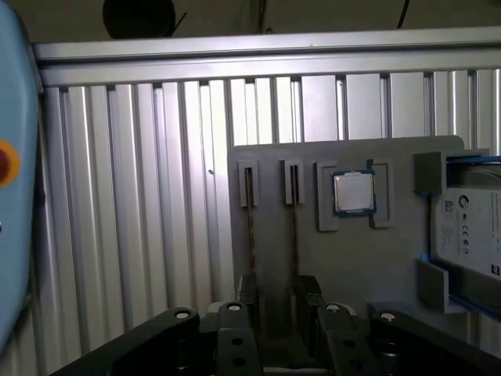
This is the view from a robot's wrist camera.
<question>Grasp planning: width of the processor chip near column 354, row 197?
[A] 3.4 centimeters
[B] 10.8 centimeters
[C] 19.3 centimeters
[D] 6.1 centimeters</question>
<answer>A</answer>
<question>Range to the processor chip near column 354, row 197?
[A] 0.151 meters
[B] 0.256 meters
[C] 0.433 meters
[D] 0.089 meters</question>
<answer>B</answer>
